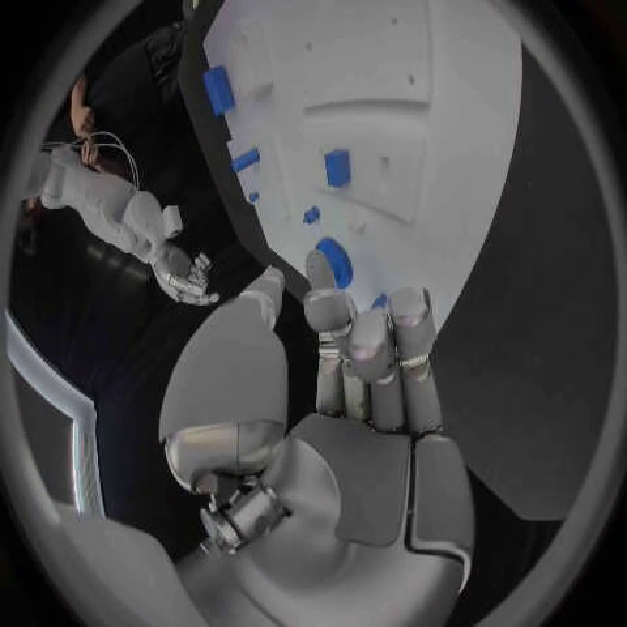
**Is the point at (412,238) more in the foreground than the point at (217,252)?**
Yes

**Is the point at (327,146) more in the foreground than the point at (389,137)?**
No

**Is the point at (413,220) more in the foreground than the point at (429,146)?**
No

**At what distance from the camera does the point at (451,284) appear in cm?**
12 centimeters

